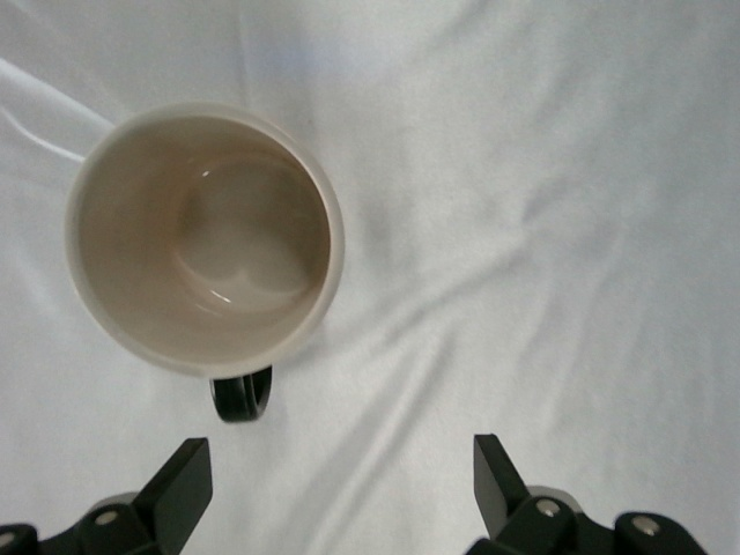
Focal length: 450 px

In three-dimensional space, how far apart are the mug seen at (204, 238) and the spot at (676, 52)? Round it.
27 centimetres.

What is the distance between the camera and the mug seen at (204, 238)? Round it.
22 centimetres.

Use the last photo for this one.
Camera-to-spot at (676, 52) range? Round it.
24 centimetres.

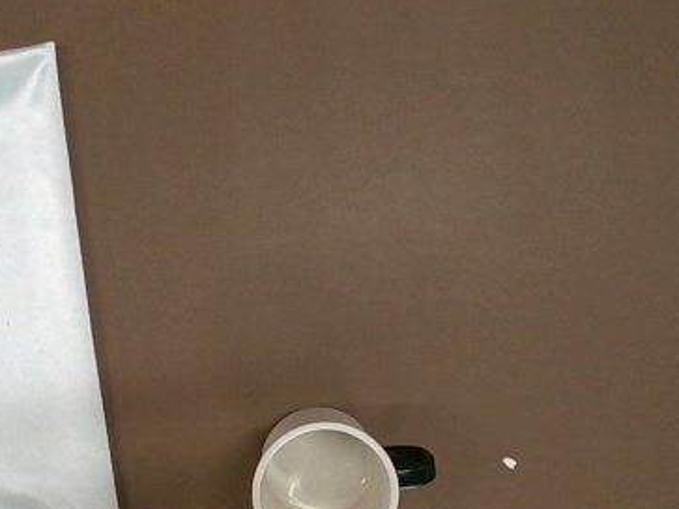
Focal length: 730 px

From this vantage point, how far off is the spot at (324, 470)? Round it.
54 centimetres.

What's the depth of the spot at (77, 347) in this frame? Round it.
53 centimetres.

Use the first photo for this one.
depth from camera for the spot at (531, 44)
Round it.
23 centimetres.

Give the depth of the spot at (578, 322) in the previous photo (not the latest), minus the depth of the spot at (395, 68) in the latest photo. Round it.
-31 centimetres.

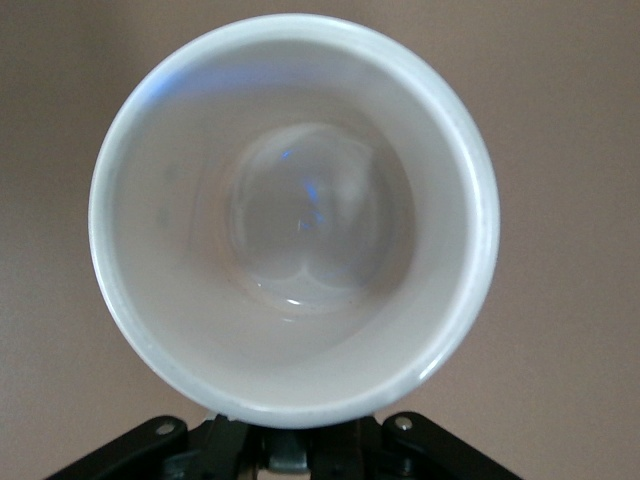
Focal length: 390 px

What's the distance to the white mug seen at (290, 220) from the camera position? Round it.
17 centimetres.

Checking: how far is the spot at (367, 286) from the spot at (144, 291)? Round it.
9 centimetres.

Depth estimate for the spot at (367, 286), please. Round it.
17 centimetres.

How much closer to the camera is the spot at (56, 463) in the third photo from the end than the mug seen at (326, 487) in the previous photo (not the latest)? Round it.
30 centimetres.

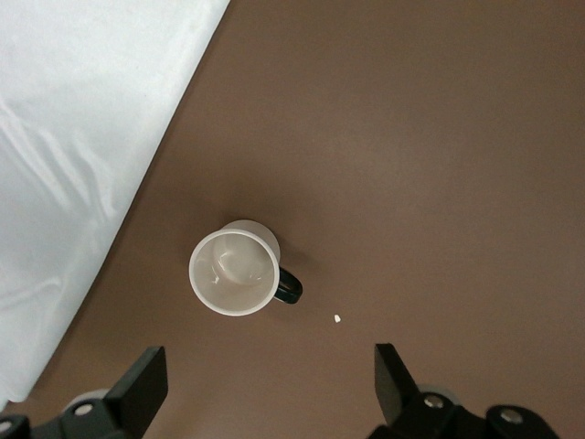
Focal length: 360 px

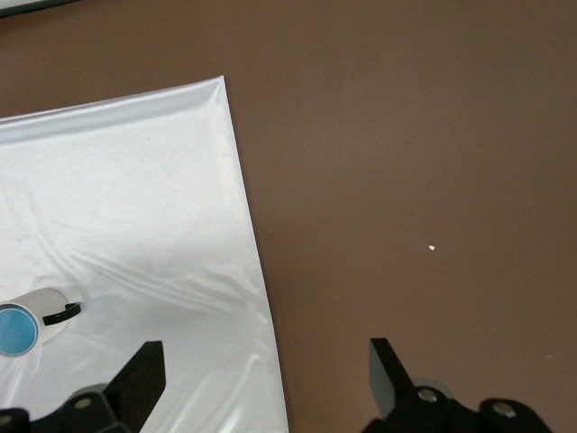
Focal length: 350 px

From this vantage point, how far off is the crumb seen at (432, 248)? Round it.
62 centimetres.

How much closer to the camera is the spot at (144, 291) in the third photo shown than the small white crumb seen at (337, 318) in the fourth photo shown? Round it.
36 centimetres.

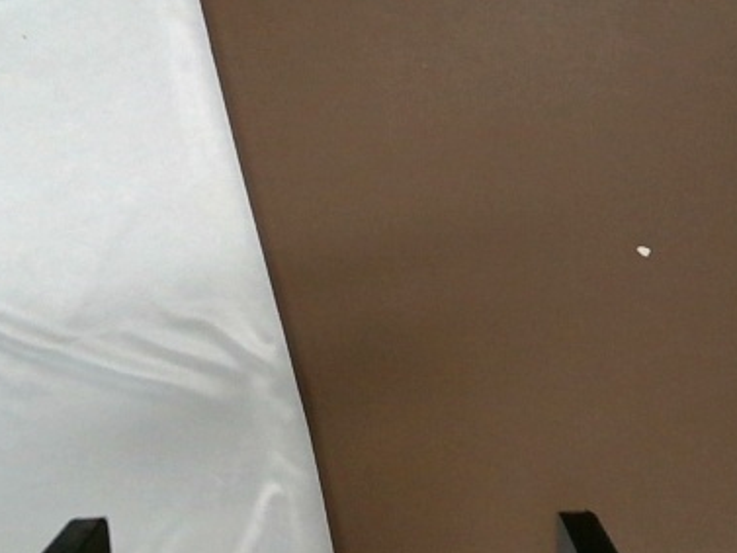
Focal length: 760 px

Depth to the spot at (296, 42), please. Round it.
60 centimetres.

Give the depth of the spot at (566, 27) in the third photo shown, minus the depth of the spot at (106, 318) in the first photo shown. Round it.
2 centimetres.

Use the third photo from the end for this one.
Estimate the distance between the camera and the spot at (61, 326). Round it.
47 centimetres.

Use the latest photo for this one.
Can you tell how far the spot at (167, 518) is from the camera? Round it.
69 centimetres.

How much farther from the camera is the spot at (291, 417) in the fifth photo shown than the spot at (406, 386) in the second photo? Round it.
10 centimetres.

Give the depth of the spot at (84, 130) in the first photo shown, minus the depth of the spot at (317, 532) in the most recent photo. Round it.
-46 centimetres.

